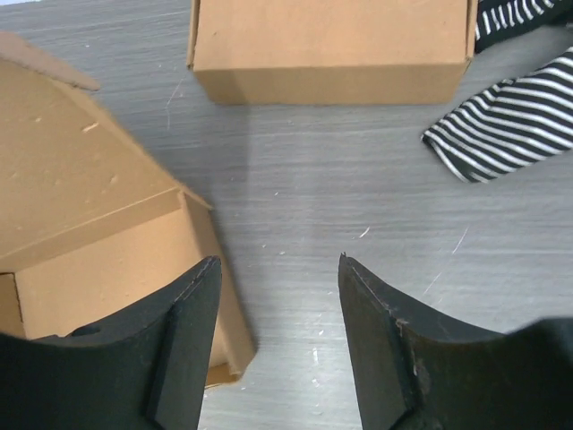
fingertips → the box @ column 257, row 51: 26 cm.
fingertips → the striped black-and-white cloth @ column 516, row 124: 29 cm.
